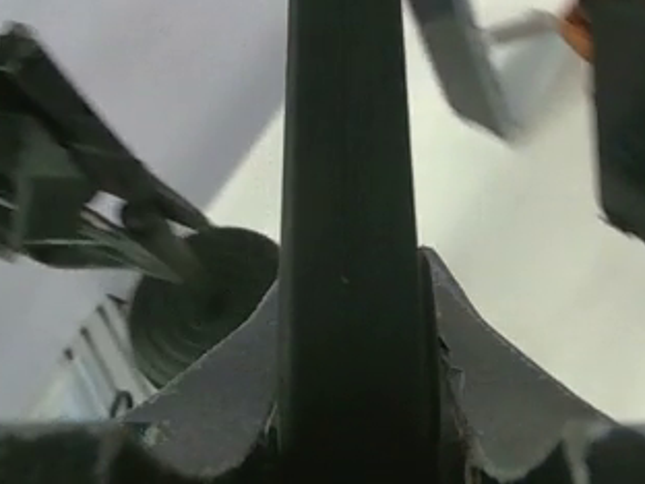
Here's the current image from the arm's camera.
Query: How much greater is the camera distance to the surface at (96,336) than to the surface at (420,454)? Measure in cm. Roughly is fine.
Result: approx. 90 cm
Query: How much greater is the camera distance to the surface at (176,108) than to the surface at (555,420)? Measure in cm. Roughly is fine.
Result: approx. 85 cm
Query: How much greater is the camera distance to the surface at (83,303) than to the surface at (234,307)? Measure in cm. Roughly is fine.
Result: approx. 51 cm
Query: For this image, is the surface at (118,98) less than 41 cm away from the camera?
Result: no
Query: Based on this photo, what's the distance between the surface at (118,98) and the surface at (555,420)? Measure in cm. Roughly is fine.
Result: approx. 86 cm
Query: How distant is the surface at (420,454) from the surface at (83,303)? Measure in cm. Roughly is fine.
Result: approx. 95 cm
